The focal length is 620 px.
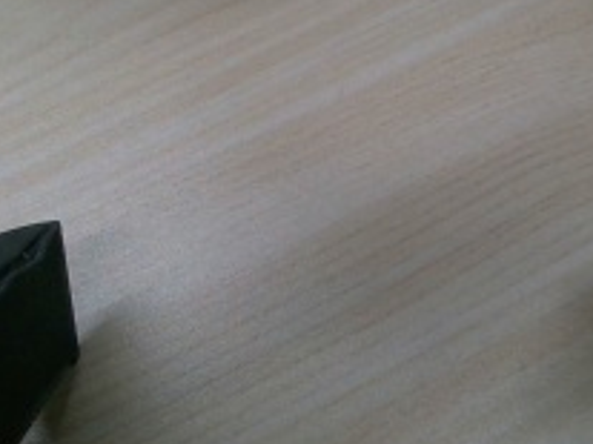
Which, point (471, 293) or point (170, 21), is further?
point (170, 21)

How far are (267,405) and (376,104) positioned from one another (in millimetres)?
60

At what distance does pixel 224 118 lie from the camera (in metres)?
0.12

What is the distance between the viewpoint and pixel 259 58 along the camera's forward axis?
125mm

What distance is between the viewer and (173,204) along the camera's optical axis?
0.11 meters

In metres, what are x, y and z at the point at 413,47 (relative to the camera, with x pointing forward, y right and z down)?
(0.126, 0.024, -0.036)

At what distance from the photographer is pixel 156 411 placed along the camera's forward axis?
0.10m

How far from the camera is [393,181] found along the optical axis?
0.11 metres

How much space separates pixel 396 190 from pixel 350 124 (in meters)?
0.02

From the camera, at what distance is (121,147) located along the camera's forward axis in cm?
11.7

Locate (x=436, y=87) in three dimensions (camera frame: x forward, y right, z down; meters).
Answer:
(0.121, 0.028, -0.026)

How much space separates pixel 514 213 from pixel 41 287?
0.08 metres

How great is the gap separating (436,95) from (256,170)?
0.126 ft

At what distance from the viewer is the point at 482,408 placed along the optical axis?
9.5 cm

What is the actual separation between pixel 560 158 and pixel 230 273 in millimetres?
64

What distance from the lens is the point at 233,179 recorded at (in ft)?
0.37

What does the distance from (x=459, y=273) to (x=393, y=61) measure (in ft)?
0.15

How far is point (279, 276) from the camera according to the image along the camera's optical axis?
10.6 cm

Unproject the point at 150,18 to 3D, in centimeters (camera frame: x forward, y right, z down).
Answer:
(13.0, -3.1, -4.3)

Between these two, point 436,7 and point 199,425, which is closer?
point 199,425

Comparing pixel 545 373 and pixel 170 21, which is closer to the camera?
pixel 545 373
